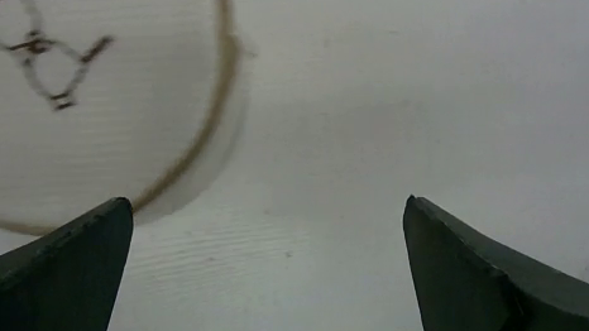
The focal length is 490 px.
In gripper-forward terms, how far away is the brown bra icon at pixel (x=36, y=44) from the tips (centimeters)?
16.3

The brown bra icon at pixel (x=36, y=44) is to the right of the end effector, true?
no

